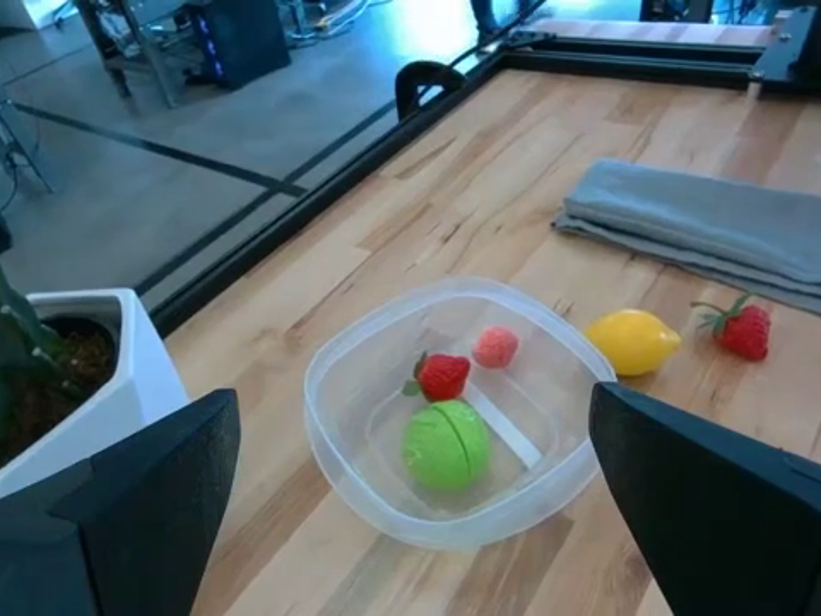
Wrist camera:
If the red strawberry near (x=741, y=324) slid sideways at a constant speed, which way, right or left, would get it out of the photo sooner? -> Right.
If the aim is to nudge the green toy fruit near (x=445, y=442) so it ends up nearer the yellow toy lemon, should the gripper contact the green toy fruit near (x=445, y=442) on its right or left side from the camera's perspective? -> Left.
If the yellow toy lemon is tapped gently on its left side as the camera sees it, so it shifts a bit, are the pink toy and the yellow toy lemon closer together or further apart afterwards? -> Further apart.
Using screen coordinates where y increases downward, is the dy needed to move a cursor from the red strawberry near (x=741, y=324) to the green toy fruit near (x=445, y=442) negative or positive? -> Positive.
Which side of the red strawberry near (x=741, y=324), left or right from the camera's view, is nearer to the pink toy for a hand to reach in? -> Left.
